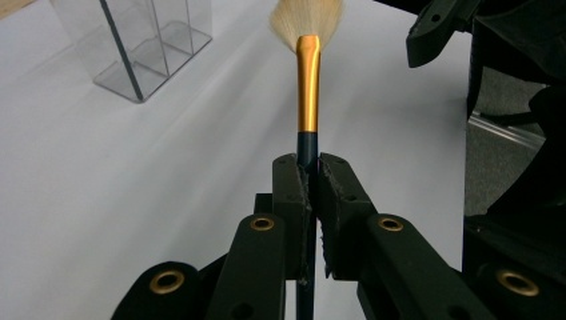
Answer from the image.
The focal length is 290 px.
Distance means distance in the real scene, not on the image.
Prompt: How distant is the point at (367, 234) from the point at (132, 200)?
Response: 7.9 in or so.

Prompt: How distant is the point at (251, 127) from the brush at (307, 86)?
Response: 7.3 in or so.

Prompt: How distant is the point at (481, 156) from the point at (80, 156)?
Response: 56.0 in or so.

